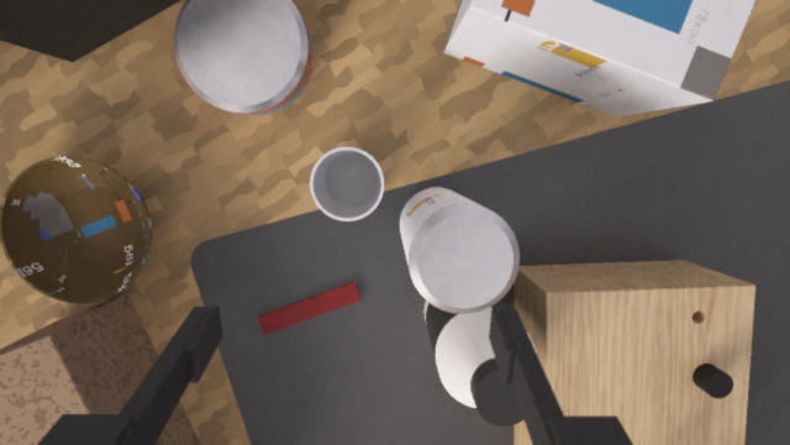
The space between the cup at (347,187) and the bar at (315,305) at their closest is 0.05 m.
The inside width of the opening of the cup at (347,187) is 0.04 m.
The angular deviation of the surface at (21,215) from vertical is 34°.
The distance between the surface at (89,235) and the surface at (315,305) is 0.17 m.
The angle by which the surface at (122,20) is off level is 90°.
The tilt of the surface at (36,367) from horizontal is 0°.
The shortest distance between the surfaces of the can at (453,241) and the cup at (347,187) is 0.02 m.
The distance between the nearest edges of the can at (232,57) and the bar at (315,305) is 0.13 m.
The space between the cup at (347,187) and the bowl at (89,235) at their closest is 0.11 m.
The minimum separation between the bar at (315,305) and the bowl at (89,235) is 0.09 m.
